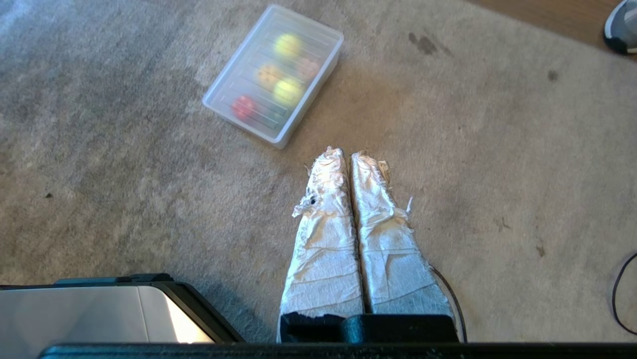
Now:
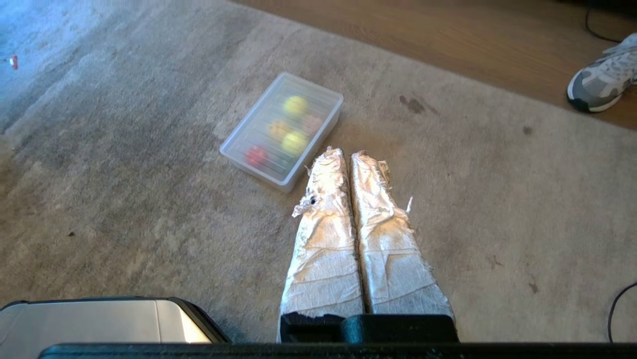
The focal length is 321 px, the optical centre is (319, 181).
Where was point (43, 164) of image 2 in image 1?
[4, 116]
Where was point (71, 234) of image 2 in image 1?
[49, 196]
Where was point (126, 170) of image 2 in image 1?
[100, 124]
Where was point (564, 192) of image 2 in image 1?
[585, 148]
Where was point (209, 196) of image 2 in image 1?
[195, 153]
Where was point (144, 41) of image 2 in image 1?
out of view
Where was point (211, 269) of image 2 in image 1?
[202, 233]
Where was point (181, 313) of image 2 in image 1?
[167, 300]
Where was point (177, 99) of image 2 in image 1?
[151, 37]
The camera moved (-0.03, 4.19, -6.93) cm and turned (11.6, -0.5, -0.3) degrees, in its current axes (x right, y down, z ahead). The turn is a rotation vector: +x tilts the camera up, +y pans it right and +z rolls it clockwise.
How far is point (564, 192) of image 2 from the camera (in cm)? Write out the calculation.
Same point in image 1: (585, 148)
Lens distortion: small
Without the rotation = (585, 148) rotated by (-11.6, 0.5, 0.3) degrees = (590, 215)
Disparity in x = 590 - 564 = 26 px
Pixels from centre = 590 - 319 = 271 px
Depth = (focal length × move right - pixels from centre × move ahead) / disparity = (321 × (-0.03) - 271 × (-6.93)) / 26 = (-9.63 - (-1878.03)) / 26 = 1868.4 / 26 = 71.9 cm
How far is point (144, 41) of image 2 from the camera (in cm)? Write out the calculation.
Same point in image 1: out of view, so can't triangulate
Depth ≈ 99.4 cm
